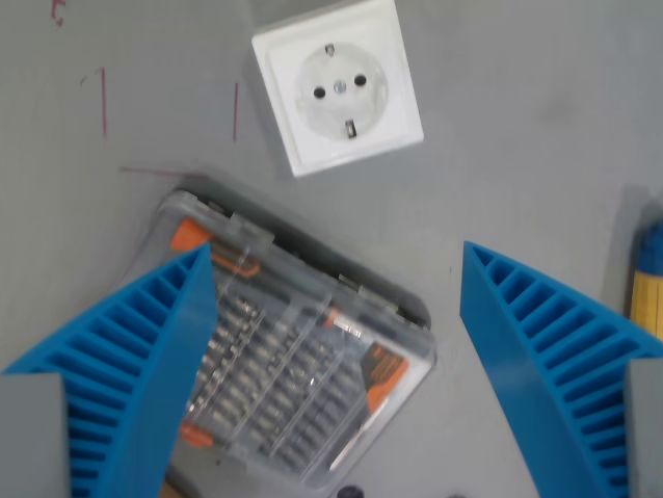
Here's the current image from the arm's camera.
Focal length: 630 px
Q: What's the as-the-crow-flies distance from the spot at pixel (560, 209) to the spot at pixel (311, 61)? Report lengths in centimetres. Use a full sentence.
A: The distance from the spot at pixel (560, 209) to the spot at pixel (311, 61) is 16.3 cm.
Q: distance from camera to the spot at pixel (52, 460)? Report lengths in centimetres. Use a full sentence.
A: In this image, the depth of the spot at pixel (52, 460) is roughly 8.3 cm.
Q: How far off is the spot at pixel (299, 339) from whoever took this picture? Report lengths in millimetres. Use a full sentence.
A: The estimated depth of the spot at pixel (299, 339) from the camera is 349 mm.
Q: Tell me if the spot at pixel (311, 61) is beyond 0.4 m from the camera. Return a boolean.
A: false
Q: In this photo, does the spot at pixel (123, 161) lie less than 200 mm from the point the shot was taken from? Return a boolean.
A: false
